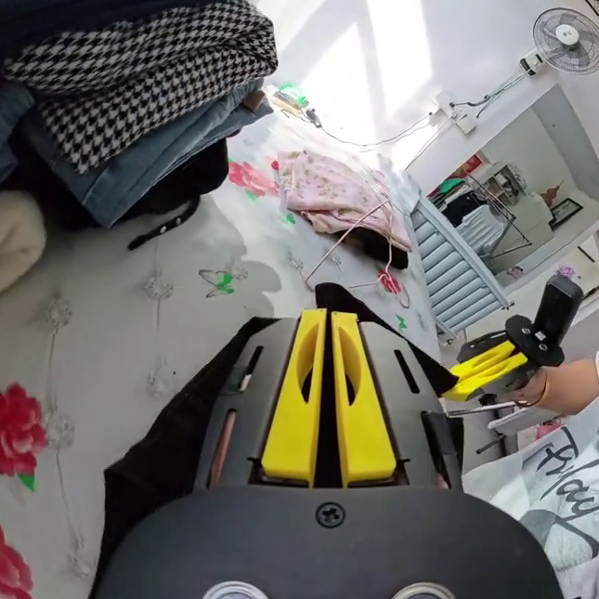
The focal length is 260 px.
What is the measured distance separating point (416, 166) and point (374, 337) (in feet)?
6.013

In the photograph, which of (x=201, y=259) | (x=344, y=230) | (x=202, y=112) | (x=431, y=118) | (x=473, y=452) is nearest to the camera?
(x=202, y=112)

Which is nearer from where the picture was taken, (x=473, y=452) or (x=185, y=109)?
(x=185, y=109)

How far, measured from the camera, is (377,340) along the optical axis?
99 mm

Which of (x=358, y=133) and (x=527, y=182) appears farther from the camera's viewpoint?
(x=527, y=182)

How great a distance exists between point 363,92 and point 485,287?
5.680 feet

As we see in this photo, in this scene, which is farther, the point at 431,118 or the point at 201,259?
the point at 431,118

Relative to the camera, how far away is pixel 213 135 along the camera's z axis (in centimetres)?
30.1

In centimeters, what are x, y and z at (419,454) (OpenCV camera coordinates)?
(3.1, 4.2, 5.7)

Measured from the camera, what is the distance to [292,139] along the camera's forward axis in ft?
3.062

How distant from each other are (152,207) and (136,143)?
5.08 inches

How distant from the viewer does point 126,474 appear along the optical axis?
14.7 centimetres

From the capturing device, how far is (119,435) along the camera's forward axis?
7.07 inches

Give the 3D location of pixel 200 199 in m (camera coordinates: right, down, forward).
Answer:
(-0.171, -0.169, 0.413)

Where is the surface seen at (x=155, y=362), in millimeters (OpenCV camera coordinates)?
(-145, 60, 237)

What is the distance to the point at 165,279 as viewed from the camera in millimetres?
298

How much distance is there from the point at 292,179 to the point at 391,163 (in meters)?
1.292

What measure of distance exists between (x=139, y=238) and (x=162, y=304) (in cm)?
10.1

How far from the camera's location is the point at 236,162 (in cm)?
56.8

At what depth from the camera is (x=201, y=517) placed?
4.4 centimetres

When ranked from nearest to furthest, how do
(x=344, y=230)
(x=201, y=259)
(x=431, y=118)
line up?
(x=201, y=259), (x=344, y=230), (x=431, y=118)

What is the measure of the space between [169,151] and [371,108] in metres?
1.647

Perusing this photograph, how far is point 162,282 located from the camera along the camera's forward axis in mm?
294
